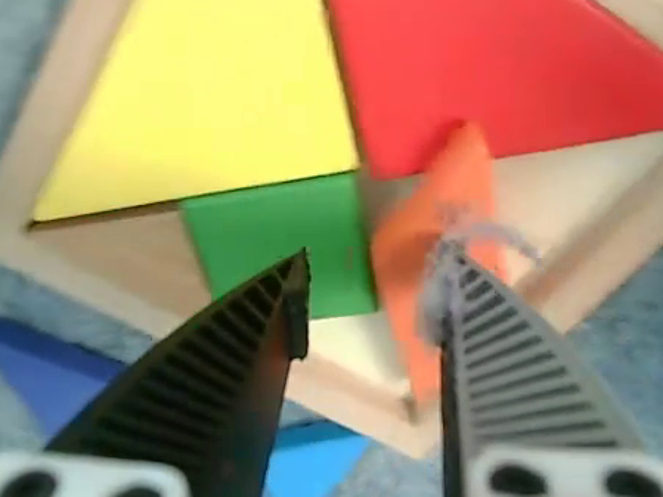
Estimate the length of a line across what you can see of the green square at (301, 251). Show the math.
True span ≈ 3.6 cm
Edges: (200, 267), (365, 241)
Span in pixels = √((365 - 200)² + (267 - 241)²) = 167 px
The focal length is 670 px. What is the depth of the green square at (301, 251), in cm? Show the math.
Distance = focal length × true span / span in pixels = 670 × 3.6 / 167 = 14.4 cm
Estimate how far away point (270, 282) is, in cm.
11.9
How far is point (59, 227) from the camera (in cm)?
14.1
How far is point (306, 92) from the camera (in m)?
0.122
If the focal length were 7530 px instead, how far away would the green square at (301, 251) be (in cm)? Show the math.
Distance = focal length × true span / span in pixels = 7530 × 3.6 / 167 = 162.3 cm
